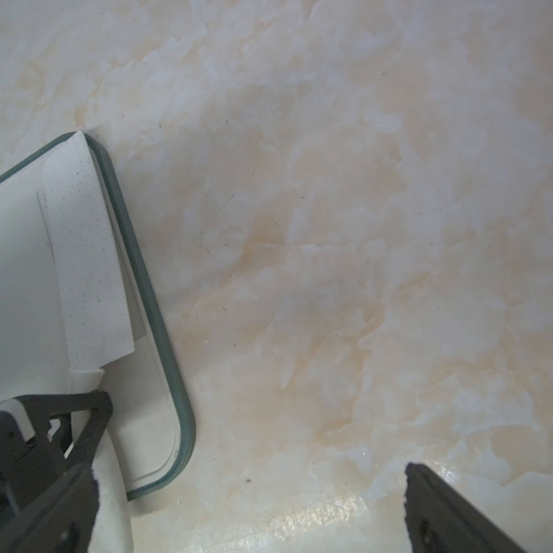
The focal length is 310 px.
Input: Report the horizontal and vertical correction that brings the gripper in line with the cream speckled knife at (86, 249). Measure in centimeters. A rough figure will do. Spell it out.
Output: fourteen centimetres to the left, zero centimetres up
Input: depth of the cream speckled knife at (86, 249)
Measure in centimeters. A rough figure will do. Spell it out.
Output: twenty-five centimetres
